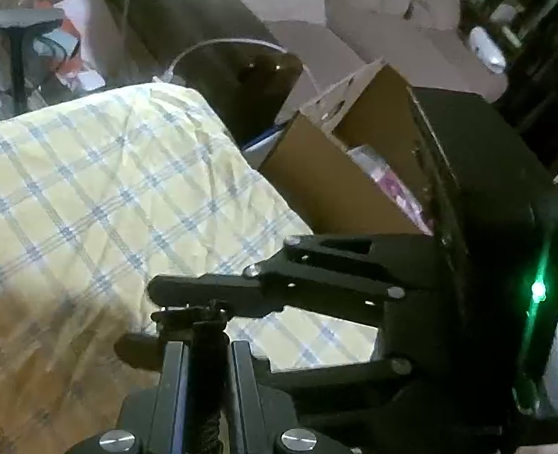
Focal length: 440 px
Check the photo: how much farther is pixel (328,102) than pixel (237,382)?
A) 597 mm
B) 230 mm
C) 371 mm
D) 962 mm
C
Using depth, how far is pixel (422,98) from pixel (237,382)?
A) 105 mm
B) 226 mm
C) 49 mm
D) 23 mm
A
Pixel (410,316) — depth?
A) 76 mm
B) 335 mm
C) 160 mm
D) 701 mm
C
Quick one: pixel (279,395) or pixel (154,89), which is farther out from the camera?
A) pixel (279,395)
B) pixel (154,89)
B
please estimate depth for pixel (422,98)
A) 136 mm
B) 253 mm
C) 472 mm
A
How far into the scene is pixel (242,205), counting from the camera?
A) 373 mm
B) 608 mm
A
